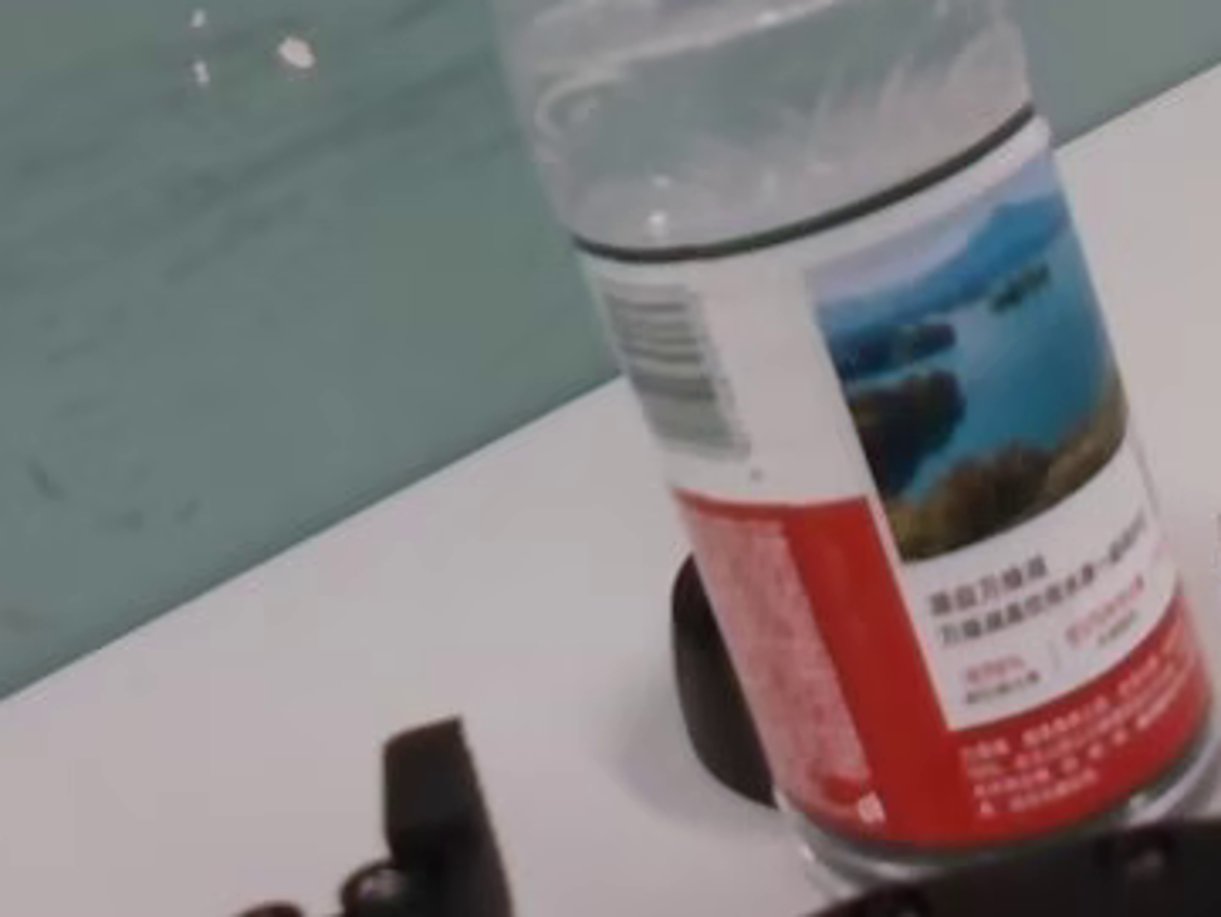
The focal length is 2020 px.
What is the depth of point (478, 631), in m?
0.467
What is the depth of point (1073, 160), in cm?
62.5
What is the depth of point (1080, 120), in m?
0.642
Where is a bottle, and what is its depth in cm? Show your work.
Pixel: (759, 42)
Edge pixels: (557, 208), (1024, 70)
Span in pixels = sqrt((1024 - 557)^2 + (208 - 70)^2) = 487 px
Real span ≈ 6.0 cm
Depth = focal length * real span / span in pixels = 2020 * 6.0 / 487 = 24.9 cm
